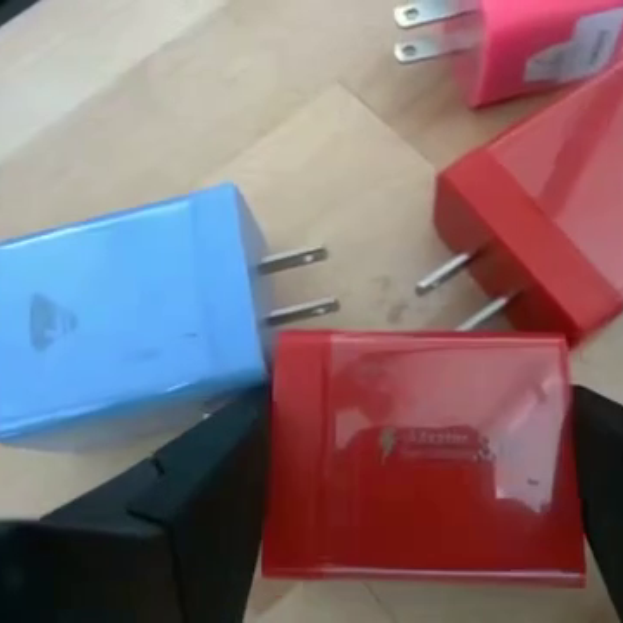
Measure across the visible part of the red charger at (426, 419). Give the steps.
True size ≈ 4.1 cm
Edges: (423, 578), (429, 333)
Size in the image = √((429 - 423)² + (578 - 333)²) = 245 px
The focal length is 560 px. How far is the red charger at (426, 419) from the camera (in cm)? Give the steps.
Depth = focal length × true size / size in the image = 560 × 4.1 / 245 = 9.4 cm
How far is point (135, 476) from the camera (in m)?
0.07
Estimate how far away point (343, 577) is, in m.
0.09
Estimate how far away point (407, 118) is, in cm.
15.4
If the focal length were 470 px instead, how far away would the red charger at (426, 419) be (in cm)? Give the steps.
Depth = focal length × true size / size in the image = 470 × 4.1 / 245 = 7.9 cm
